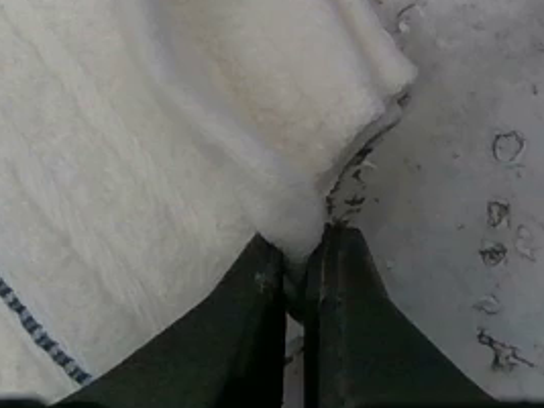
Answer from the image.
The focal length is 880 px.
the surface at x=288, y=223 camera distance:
14.3 cm.
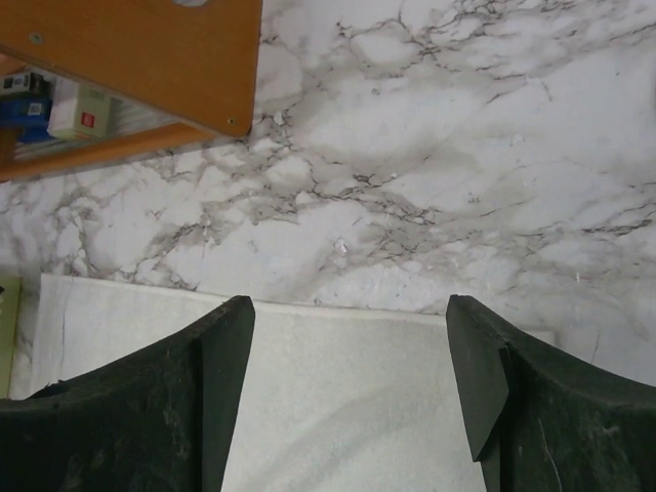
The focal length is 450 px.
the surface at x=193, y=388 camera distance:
10.0 cm.
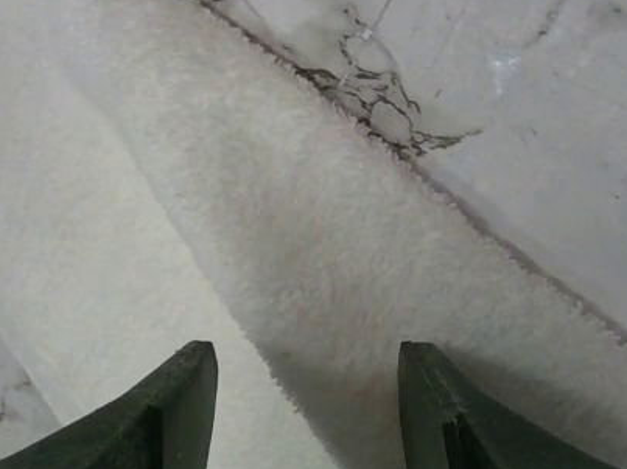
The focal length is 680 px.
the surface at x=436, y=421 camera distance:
9.8 cm.
